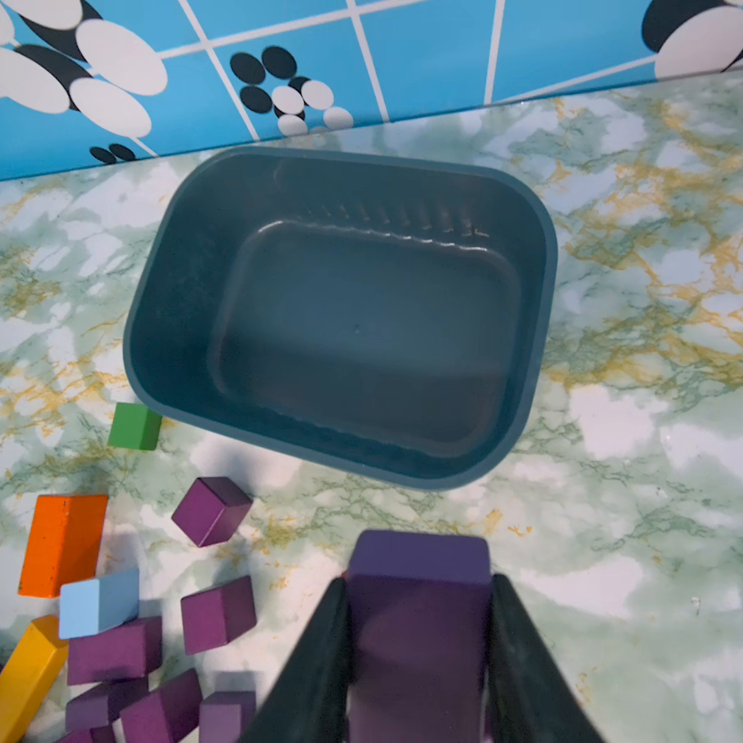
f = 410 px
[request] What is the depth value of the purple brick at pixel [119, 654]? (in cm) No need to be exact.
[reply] 26 centimetres.
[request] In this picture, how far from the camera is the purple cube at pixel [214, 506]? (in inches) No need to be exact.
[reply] 10 inches.
